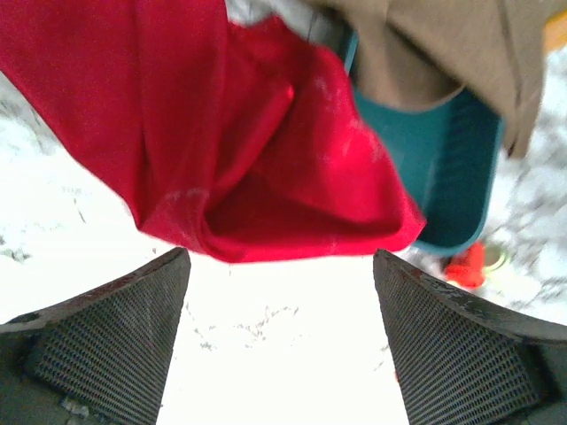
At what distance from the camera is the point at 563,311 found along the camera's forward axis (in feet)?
1.348

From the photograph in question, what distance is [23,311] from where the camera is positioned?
0.242 meters

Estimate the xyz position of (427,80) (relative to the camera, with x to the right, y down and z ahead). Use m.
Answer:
(0.130, -0.121, 0.310)

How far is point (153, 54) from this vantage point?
0.855 feet

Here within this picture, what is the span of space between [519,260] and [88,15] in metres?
0.485

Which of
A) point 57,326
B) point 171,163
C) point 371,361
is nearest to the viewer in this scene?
point 57,326

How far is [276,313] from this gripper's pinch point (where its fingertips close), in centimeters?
16.2

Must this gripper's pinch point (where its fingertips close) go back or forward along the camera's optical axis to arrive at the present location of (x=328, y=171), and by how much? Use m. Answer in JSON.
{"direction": "forward", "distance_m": 0.100}

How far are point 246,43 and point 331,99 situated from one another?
10.6 cm

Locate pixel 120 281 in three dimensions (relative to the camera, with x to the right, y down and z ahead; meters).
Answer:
(-0.049, 0.020, 0.105)

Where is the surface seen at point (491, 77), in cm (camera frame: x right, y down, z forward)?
(18.2, -11.9, 30.0)

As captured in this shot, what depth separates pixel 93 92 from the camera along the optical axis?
256mm

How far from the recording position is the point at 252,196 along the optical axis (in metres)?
0.272

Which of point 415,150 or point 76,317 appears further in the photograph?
point 415,150

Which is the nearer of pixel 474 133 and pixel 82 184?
pixel 82 184

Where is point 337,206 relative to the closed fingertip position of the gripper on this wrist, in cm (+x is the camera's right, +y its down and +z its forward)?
(4.6, -2.3, 10.0)

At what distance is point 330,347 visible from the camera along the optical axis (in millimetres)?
310

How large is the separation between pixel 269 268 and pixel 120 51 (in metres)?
0.207

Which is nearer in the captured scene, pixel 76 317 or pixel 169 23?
pixel 76 317

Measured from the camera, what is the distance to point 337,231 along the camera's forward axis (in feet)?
0.785

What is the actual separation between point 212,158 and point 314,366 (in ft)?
0.655

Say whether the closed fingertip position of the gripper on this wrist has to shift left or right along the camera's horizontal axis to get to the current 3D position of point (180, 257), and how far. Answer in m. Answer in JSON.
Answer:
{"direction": "left", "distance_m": 0.034}

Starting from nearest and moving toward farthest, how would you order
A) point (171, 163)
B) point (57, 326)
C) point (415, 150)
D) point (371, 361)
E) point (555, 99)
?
point (57, 326) < point (171, 163) < point (371, 361) < point (415, 150) < point (555, 99)

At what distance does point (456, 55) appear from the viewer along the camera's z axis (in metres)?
0.286

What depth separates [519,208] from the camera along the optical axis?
40.2 centimetres

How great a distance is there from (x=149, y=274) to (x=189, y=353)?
188 millimetres

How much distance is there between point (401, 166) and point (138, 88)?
250mm
